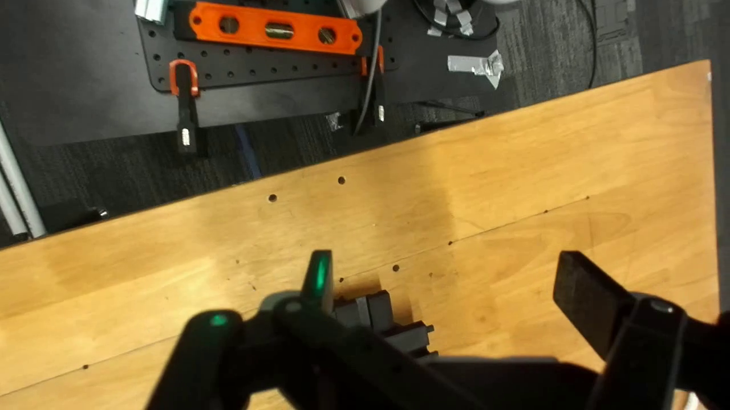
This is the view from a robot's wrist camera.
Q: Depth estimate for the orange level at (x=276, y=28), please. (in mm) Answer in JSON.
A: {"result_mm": 486}
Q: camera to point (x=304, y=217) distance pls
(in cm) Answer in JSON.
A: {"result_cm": 47.8}
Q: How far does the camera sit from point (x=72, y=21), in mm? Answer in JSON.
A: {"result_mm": 448}
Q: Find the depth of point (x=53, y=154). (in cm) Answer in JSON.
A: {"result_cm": 113.3}
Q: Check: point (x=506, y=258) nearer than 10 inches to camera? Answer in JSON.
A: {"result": false}
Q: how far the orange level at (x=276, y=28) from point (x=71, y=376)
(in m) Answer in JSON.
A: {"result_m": 0.445}
